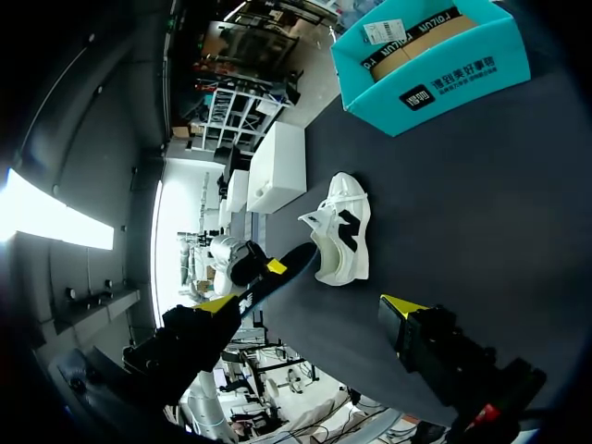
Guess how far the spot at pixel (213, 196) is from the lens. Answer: around 437.3 cm
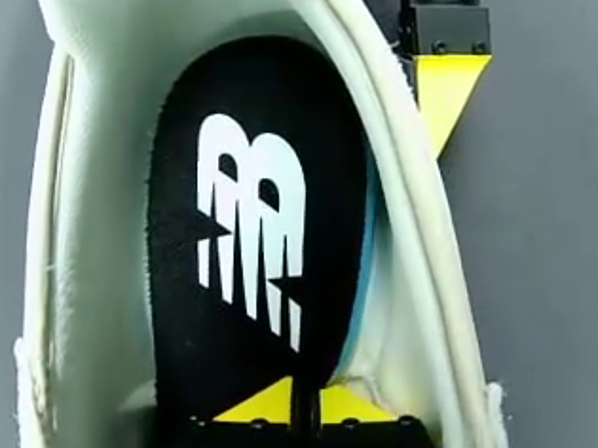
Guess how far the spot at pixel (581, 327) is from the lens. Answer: around 11.3 cm
